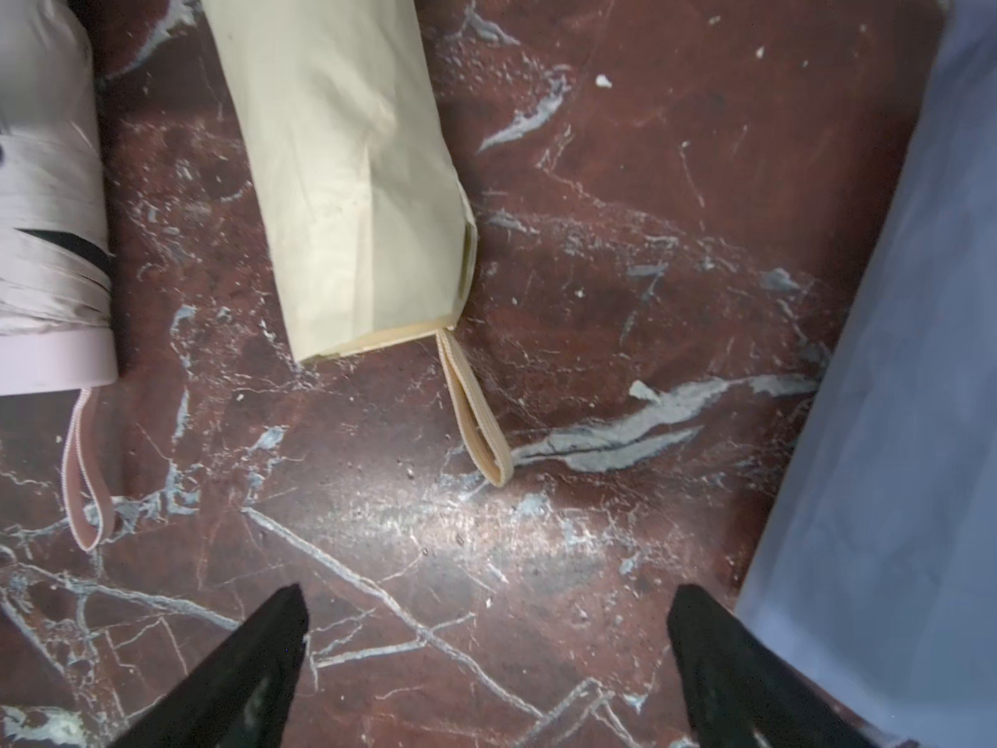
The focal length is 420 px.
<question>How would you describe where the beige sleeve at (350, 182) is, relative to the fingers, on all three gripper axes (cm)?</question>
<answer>Measured from the fingertips in the gripper frame, the beige sleeve at (350, 182) lies 3.8 centimeters left, 7.9 centimeters up and 6.3 centimeters forward.</answer>
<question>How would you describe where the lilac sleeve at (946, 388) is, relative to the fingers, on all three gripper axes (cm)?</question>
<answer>Measured from the fingertips in the gripper frame, the lilac sleeve at (946, 388) lies 11.3 centimeters right, 3.8 centimeters up and 2.8 centimeters forward.</answer>
